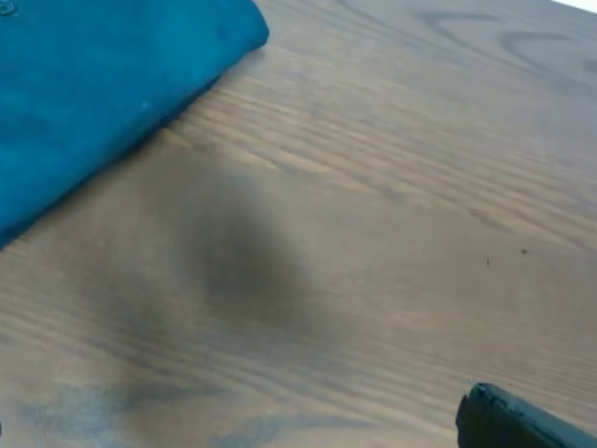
Is the point at (95, 148) farther from the camera than the point at (481, 379)?
Answer:
No
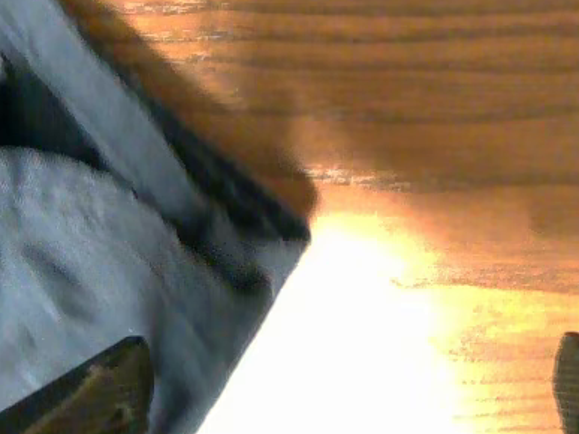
Is the point at (71, 0) farther from the camera than the point at (193, 334)?
Answer:
No
